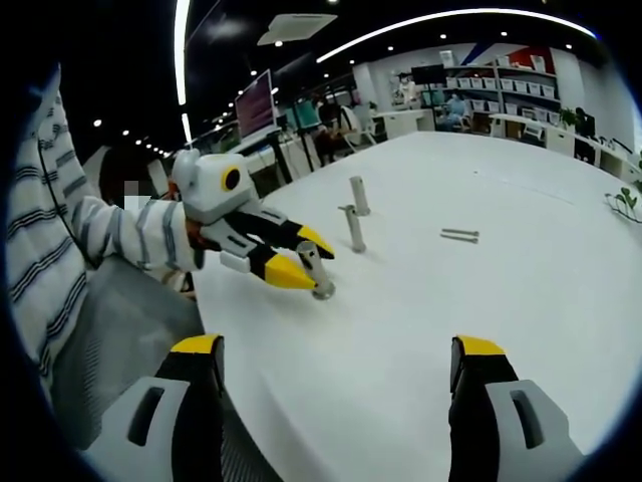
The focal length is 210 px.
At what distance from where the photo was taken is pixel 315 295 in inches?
9.30

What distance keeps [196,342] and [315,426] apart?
0.11 m

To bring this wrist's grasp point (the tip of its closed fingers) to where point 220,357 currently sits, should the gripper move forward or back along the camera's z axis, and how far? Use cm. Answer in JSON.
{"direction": "back", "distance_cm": 4.0}

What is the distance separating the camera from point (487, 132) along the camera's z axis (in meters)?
3.26

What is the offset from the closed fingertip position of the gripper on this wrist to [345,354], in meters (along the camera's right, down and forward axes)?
(0.009, 0.033, 0.043)

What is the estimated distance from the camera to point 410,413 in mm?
110

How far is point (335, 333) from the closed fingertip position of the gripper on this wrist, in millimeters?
67

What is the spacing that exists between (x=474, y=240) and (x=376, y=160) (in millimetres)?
472

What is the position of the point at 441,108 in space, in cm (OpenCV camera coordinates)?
(207.4, -256.1, 298.2)

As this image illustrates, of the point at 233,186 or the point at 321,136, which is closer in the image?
the point at 233,186

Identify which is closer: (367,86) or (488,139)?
(488,139)

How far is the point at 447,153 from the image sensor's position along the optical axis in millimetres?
553

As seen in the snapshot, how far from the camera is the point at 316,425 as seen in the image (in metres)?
0.12

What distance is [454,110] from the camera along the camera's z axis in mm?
3025

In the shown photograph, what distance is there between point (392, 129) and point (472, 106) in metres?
2.51

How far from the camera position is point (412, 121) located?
2917 mm

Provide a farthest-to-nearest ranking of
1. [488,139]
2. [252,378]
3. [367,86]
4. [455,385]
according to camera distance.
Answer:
[367,86] → [488,139] → [252,378] → [455,385]

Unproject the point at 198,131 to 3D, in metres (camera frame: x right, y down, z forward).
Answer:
(-3.219, -2.789, 3.882)

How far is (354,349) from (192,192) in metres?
0.22

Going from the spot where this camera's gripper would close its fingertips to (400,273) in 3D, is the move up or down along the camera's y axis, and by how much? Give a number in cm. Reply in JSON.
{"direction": "up", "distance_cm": 3.1}

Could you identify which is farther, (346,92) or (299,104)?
(346,92)

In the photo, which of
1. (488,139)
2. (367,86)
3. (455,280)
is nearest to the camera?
(455,280)

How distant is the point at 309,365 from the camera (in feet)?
0.55

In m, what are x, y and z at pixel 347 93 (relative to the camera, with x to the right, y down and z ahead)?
(0.468, -4.258, 4.864)

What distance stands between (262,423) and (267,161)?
204.6 centimetres

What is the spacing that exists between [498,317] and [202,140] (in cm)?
574.9

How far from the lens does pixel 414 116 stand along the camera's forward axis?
291.0cm
